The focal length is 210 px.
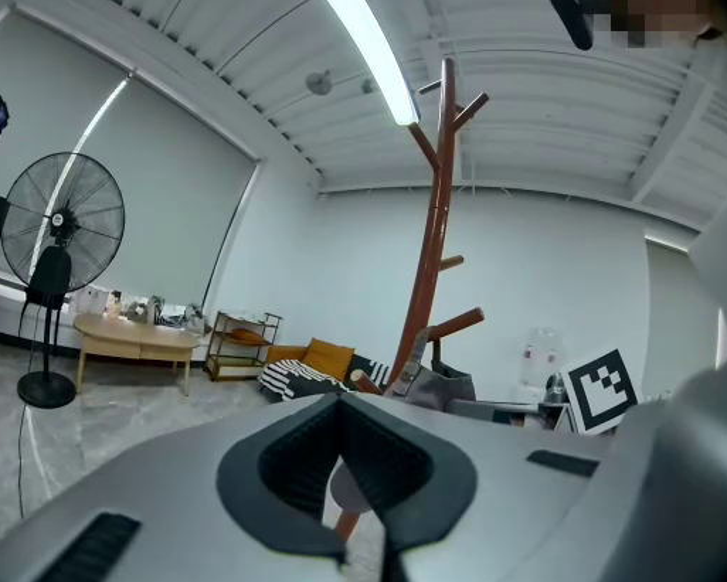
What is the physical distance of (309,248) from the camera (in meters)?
2.861

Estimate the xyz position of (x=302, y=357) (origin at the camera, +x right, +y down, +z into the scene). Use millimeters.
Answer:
(-679, 759, 2284)

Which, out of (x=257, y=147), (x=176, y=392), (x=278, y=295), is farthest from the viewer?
(x=278, y=295)

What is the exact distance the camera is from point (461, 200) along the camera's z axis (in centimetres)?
217.7

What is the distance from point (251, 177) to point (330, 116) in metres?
1.168

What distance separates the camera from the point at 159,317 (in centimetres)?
143.8

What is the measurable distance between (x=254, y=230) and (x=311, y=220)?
944 millimetres

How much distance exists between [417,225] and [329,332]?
157.0 cm

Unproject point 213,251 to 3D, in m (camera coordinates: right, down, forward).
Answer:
(-1.637, -0.445, 1.984)

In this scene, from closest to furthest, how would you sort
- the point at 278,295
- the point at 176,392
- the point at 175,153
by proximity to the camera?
the point at 176,392 → the point at 175,153 → the point at 278,295

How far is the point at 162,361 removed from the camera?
1.489 meters

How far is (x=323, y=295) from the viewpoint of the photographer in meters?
2.586

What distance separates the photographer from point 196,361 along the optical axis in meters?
1.818

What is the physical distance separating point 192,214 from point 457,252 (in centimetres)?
271.8

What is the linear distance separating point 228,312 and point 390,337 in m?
1.756

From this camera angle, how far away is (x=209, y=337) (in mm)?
1893

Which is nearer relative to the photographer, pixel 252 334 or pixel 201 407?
pixel 201 407

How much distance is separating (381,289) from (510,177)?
70.22 inches

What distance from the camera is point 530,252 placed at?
5.801 feet

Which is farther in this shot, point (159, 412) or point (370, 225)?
point (370, 225)

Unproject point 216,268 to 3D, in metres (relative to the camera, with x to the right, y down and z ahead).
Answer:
(-1.617, -0.256, 2.021)

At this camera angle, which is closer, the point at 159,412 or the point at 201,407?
the point at 159,412

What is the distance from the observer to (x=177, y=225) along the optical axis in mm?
1592
